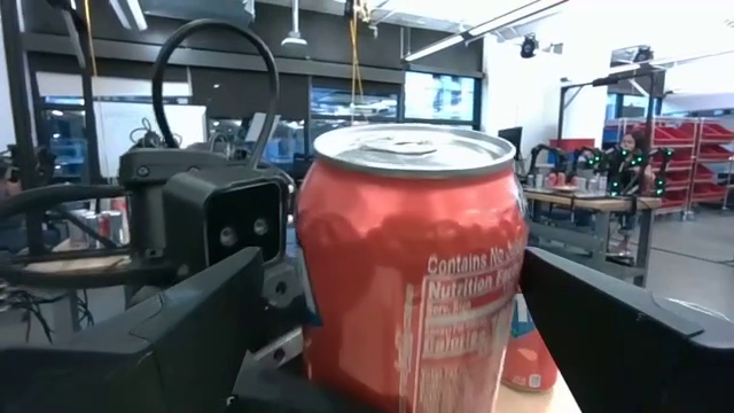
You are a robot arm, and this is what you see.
The can near 408,270 is at a depth of 8.4 cm.
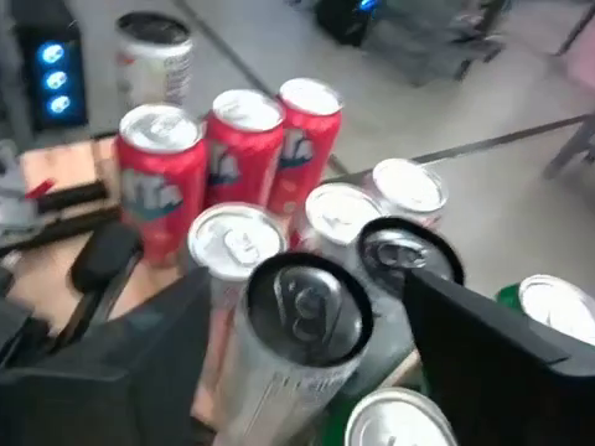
The tall silver can near 301,327 is at a depth of 15.4 cm.
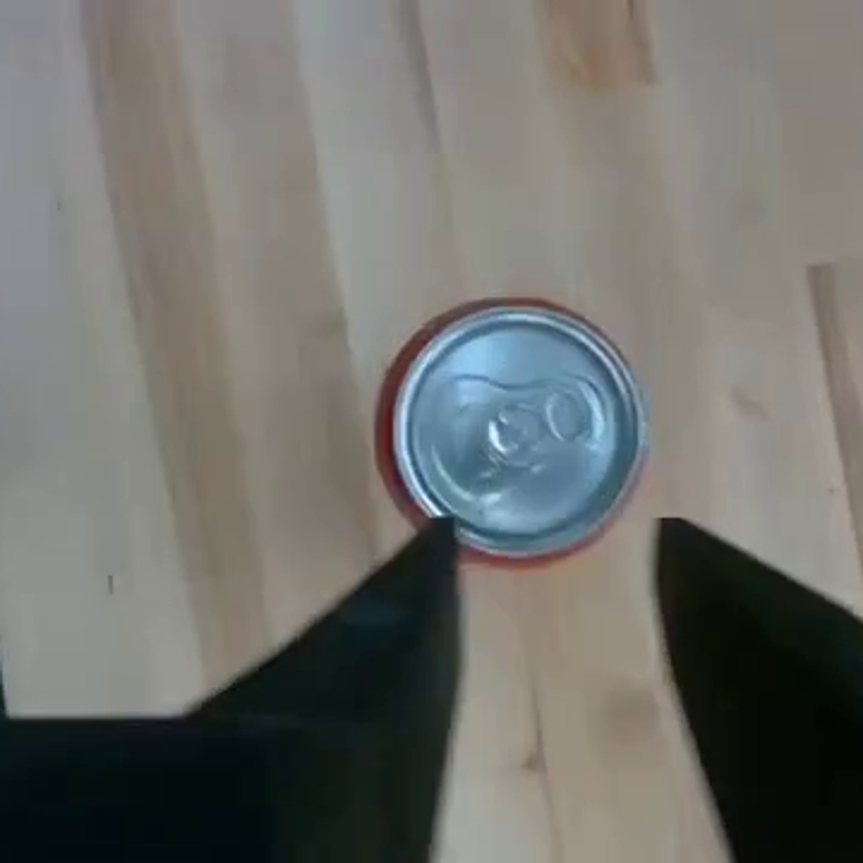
The red canned beverage near 514,432 is at a depth of 16.8 cm.
